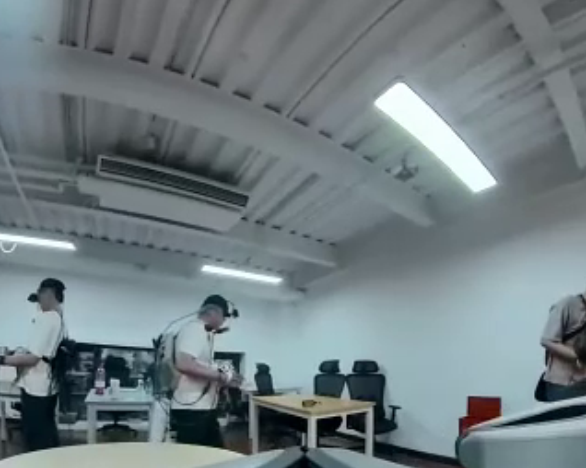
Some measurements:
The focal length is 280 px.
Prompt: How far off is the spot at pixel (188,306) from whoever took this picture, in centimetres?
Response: Around 464.3 centimetres.

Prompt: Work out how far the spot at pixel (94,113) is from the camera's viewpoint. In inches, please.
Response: It's 80.3 inches away.

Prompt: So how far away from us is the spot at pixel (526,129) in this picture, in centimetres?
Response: It's 196.5 centimetres away.

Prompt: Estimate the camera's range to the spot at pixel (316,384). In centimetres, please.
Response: Close to 313.4 centimetres.

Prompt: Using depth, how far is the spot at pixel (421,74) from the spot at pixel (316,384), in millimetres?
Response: Roughly 3348 millimetres.

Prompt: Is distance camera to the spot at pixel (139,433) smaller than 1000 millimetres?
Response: no

